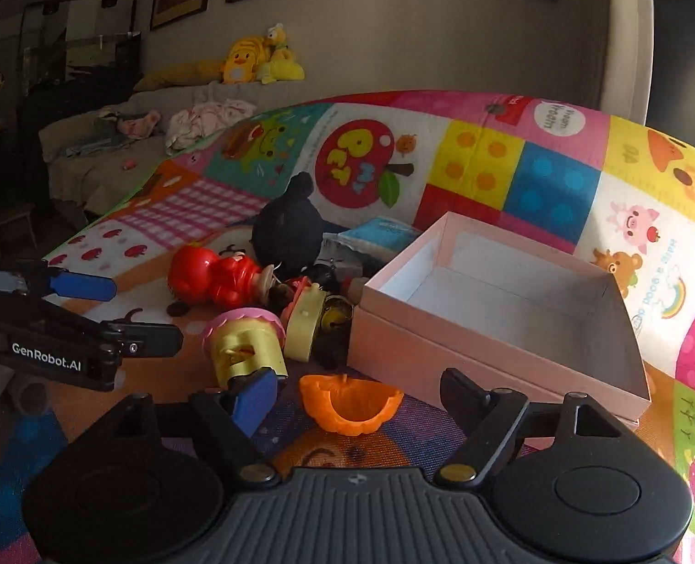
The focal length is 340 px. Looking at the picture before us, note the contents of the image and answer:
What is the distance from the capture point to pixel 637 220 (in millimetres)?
284

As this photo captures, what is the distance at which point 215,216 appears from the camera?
45.4 cm

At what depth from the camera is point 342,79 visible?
1.24 meters

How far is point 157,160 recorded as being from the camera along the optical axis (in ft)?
3.54

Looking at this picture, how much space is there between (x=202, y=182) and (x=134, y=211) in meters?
0.14

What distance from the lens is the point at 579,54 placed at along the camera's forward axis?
76.5cm

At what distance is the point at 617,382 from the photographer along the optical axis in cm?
18.2

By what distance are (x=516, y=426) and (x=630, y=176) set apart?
0.40m

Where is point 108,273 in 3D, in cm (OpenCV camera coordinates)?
(-26.5, -1.2, 31.1)

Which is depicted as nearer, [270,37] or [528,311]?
[528,311]

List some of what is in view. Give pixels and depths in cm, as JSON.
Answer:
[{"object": "blue packet", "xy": [380, 235], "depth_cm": 32.0}, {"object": "black plush", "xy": [289, 225], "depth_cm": 30.2}, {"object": "red doll", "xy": [213, 276], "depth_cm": 26.2}]

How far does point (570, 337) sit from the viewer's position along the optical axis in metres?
0.29

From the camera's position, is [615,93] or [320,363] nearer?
[320,363]

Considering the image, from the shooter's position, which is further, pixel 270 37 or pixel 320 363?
pixel 270 37

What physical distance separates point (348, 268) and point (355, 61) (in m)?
1.25

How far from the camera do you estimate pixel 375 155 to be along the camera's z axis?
437 millimetres

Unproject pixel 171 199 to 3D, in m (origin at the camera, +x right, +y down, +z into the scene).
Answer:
(-0.301, -0.142, 0.518)

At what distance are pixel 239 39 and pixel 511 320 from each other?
1.85 meters
